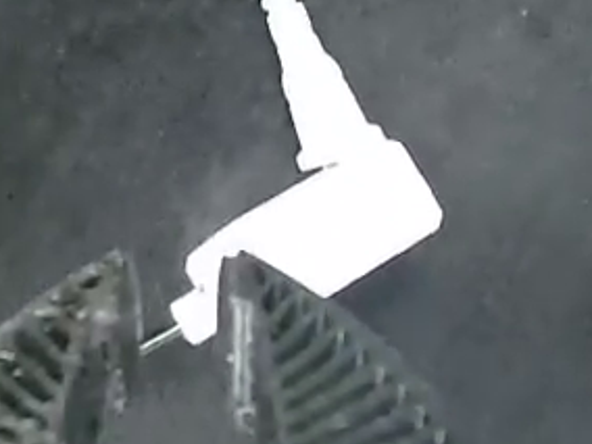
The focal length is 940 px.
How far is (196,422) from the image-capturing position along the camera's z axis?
20.8cm

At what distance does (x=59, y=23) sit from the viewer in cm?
19.5

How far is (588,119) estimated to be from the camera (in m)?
0.225

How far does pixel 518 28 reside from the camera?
0.721ft

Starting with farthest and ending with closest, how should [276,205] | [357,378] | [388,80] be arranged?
[388,80] → [276,205] → [357,378]

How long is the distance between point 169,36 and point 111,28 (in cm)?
1.3

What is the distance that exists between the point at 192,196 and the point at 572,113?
0.090 m

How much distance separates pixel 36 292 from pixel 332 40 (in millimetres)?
85

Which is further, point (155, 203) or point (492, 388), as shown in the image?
point (492, 388)

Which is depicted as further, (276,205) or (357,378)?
(276,205)

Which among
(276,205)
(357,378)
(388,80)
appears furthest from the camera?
(388,80)

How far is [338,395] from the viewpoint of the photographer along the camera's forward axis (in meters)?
0.105

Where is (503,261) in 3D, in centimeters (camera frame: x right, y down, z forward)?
(4.7, 0.9, 22.2)

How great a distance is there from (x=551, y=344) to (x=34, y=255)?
0.119m

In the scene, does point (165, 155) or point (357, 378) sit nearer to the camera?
point (357, 378)

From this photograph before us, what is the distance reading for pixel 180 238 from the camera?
20.4 cm

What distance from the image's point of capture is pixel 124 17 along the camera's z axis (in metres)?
0.198

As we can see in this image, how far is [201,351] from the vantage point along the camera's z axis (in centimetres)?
20.7

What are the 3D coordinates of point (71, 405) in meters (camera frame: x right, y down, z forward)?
(-0.024, 0.020, 0.102)

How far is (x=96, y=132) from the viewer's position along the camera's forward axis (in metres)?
0.198

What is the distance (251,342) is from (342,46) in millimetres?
110

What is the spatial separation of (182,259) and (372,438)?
112 mm

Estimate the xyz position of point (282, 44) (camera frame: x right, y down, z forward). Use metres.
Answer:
(-0.003, -0.037, 0.197)
